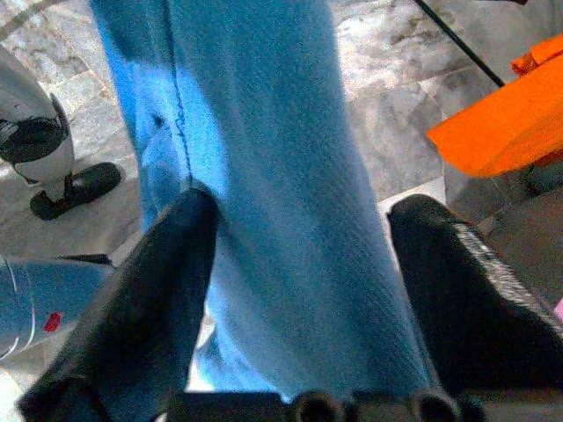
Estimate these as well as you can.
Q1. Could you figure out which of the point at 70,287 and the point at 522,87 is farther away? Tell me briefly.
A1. the point at 522,87

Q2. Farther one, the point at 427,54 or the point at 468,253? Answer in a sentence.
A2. The point at 427,54, it's more distant.

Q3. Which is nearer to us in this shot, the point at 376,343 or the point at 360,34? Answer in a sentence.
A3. Pretty sure it's the point at 376,343.

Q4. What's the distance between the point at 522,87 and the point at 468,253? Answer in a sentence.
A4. It's about 66.3 cm.

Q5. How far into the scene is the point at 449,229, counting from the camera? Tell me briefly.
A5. About 7.5 cm.

